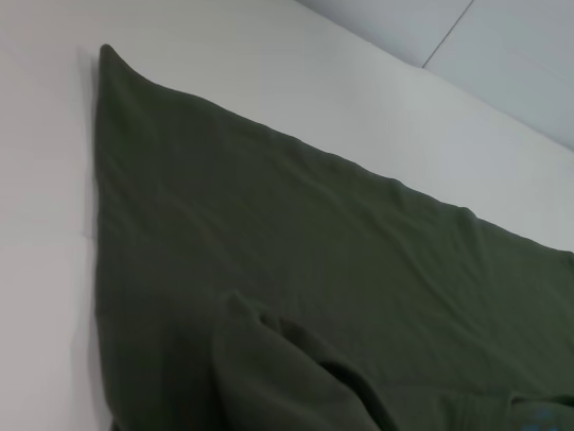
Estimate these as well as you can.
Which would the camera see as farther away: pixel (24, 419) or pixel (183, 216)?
pixel (183, 216)
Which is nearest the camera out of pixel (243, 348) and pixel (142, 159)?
pixel (243, 348)
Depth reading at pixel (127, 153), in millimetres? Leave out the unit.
379
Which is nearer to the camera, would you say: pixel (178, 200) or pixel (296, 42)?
pixel (178, 200)
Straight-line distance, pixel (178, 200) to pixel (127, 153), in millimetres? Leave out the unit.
41
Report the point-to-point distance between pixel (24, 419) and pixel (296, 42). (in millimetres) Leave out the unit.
547
